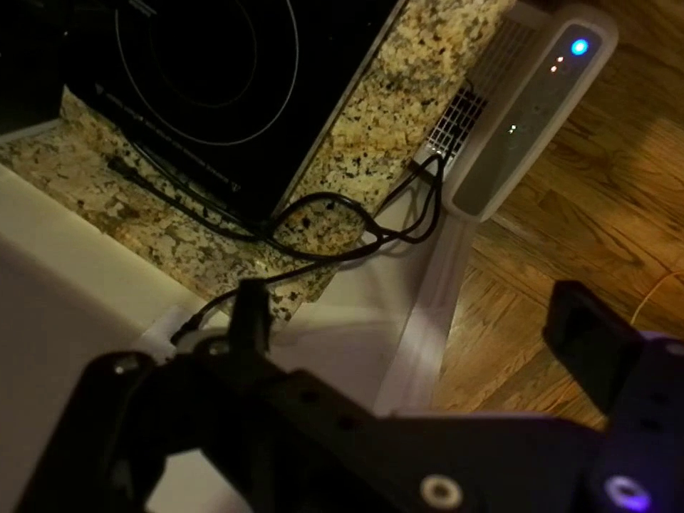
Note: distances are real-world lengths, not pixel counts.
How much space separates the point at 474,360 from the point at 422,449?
72.55 inches

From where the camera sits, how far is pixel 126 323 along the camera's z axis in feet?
1.780

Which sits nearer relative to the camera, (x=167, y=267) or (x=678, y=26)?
(x=167, y=267)

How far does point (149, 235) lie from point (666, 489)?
62.7cm

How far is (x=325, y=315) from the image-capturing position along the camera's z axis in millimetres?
705

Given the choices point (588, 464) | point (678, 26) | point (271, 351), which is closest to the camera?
point (588, 464)

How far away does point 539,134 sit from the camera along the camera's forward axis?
965 millimetres

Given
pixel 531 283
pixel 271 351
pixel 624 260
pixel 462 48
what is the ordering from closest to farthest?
pixel 462 48
pixel 271 351
pixel 624 260
pixel 531 283

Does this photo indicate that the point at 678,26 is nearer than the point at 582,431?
No

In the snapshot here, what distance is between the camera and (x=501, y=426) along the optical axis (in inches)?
3.77

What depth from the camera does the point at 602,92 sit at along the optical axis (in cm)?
134.2

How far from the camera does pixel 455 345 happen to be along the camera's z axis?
1.831 meters

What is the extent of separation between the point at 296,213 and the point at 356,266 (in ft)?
0.705

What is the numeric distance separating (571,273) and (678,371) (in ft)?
5.238

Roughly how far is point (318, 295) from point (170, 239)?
8.13 inches

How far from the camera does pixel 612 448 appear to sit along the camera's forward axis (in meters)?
0.079

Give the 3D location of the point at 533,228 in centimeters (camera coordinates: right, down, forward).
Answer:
(55.6, -8.2, 156.1)

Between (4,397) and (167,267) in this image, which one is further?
(167,267)

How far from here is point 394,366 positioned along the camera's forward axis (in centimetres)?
68.8

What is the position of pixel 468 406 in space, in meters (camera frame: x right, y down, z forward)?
(0.457, 0.546, 1.930)

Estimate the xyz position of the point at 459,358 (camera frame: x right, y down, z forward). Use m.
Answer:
(0.409, 0.357, 1.849)

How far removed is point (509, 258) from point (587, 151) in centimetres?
37.9

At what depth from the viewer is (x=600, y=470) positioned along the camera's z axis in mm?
75
